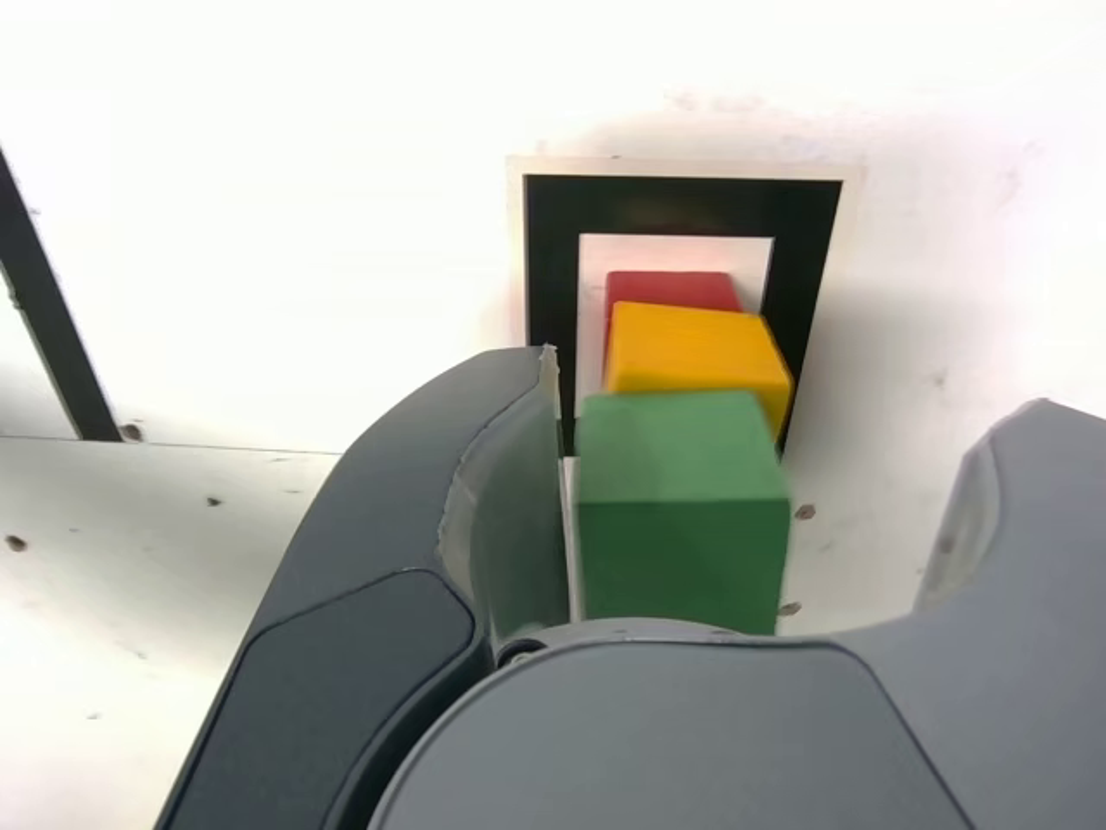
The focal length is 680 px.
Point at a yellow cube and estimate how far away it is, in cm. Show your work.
Pixel: (666, 346)
Opposite edges: (610, 333), (792, 382)
Apparent span = sqrt((792 - 610)^2 + (382 - 333)^2) = 188 px
Real span: about 4.7 cm
Distance = focal length * real span / apparent span = 680 * 4.7 / 188 = 17.0 cm
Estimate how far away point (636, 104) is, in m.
0.197
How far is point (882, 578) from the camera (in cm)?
28.5
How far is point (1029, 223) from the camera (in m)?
0.206
